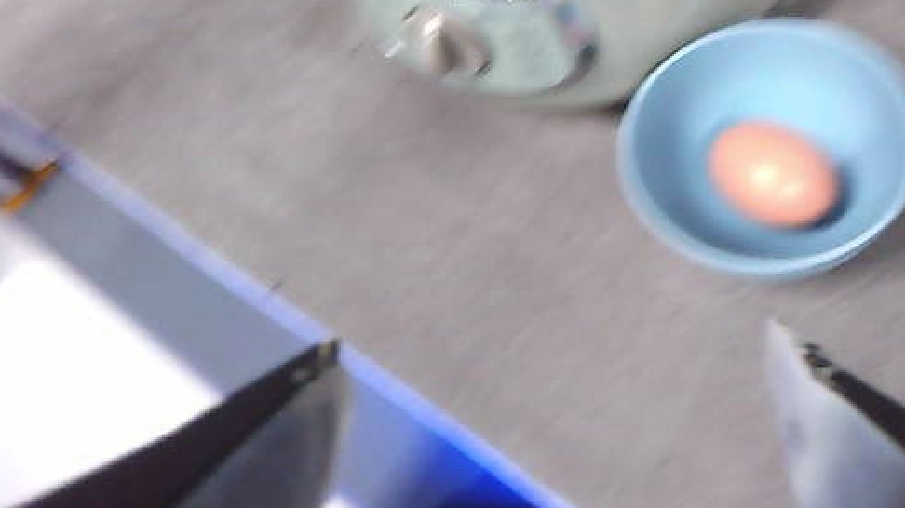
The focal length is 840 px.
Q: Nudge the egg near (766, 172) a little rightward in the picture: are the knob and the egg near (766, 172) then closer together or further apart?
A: further apart
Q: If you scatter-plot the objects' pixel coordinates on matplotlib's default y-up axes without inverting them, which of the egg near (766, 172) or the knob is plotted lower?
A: the knob
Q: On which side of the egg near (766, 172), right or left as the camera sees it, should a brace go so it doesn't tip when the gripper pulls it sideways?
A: left
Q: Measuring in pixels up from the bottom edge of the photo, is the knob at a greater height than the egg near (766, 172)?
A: yes
